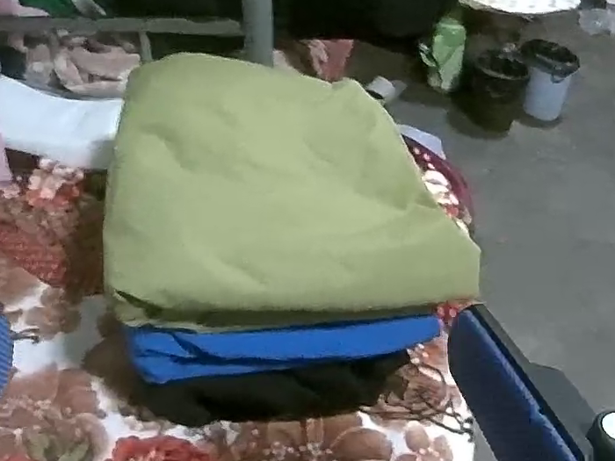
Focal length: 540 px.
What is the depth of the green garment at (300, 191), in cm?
52.7
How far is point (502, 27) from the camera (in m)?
2.171
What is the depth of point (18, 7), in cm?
104.7
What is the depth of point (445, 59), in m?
2.177
